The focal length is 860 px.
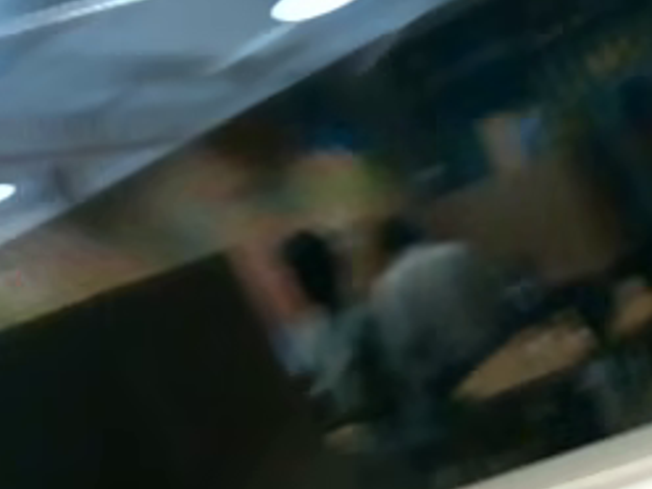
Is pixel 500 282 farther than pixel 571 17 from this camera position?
Yes

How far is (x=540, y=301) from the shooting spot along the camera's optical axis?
31.68 inches

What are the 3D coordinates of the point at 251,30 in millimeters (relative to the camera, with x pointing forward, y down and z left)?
(1035, -249, 81)

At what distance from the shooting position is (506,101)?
81.2cm

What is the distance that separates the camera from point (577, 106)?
774 millimetres

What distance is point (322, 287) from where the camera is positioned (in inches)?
36.65

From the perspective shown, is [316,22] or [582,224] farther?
[316,22]

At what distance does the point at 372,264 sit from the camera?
899 millimetres

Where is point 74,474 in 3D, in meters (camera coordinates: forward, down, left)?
(1.125, 0.281, 0.296)

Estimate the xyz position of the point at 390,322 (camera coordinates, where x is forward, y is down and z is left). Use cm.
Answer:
(89.0, 8.0, -6.9)

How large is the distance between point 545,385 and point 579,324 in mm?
70

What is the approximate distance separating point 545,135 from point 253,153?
0.330m

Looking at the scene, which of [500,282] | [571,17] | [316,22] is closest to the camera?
[571,17]

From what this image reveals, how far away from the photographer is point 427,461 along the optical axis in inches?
34.64

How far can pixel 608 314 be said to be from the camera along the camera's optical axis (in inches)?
30.32

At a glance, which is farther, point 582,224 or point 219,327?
point 219,327

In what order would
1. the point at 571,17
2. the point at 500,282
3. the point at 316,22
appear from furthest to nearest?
the point at 316,22
the point at 500,282
the point at 571,17

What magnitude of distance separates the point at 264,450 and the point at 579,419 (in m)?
0.365

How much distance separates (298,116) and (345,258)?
0.159 m

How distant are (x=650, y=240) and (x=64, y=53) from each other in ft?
2.598

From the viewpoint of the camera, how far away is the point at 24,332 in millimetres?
1148

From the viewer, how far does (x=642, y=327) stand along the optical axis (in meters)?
0.754

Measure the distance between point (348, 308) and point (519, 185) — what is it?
0.229 meters
